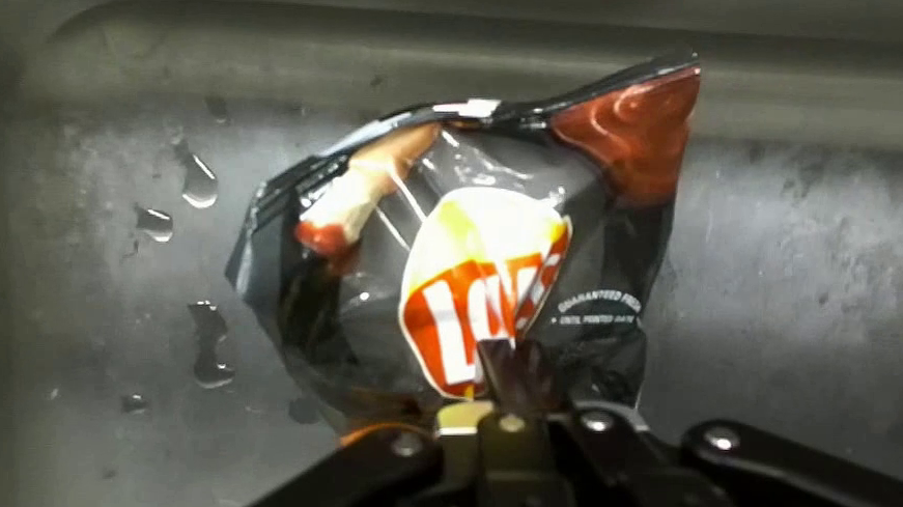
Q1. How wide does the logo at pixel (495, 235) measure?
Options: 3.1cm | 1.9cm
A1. 3.1cm

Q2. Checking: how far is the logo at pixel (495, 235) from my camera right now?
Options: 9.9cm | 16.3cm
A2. 16.3cm

